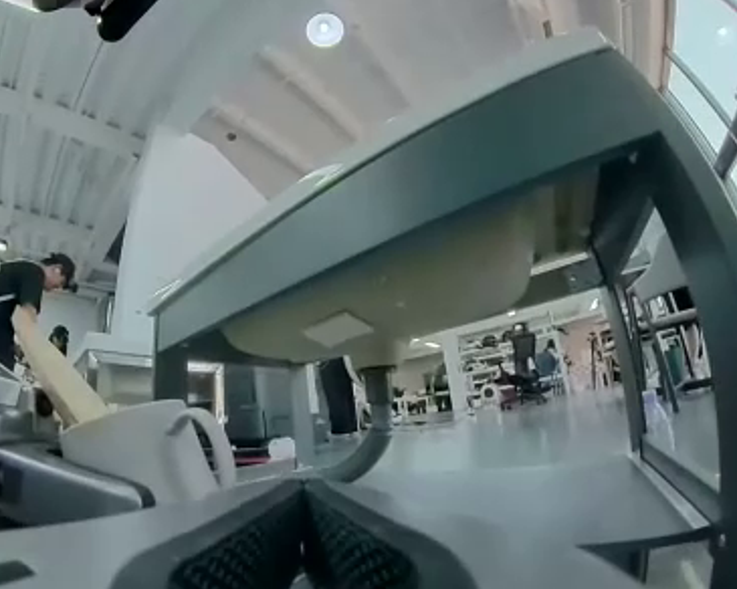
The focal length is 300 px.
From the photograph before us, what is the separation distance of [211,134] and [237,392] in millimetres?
6493

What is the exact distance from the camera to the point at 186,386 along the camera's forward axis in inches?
17.89

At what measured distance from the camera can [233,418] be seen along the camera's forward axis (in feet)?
4.233

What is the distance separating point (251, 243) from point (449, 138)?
230mm

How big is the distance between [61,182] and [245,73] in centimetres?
404.8

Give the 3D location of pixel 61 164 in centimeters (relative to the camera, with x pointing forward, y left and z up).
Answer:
(197.4, 287.8, 140.7)

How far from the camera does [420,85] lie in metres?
5.632

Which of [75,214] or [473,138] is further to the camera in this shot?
[75,214]

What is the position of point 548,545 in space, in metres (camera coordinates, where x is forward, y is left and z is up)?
(0.197, -0.165, -0.205)

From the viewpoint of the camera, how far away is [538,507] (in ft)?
0.941

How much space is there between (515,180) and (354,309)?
0.722 feet

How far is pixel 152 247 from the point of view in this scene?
1.535m

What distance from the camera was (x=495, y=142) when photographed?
0.661ft

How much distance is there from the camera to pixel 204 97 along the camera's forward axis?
1.791 m

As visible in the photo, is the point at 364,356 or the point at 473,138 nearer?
the point at 473,138

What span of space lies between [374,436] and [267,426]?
3.764 feet

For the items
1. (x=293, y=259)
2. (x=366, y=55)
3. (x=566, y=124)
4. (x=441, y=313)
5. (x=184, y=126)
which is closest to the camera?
(x=566, y=124)

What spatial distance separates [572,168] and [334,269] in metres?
0.190

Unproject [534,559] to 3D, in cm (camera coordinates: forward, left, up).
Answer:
(18.1, -14.3, -20.3)

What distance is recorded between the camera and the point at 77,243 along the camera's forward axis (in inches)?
107.42

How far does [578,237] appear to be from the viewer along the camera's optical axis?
43.6cm

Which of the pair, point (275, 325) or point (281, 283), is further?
point (275, 325)

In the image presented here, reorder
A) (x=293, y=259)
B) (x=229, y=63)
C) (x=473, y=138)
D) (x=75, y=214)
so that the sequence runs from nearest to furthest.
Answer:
1. (x=473, y=138)
2. (x=293, y=259)
3. (x=229, y=63)
4. (x=75, y=214)
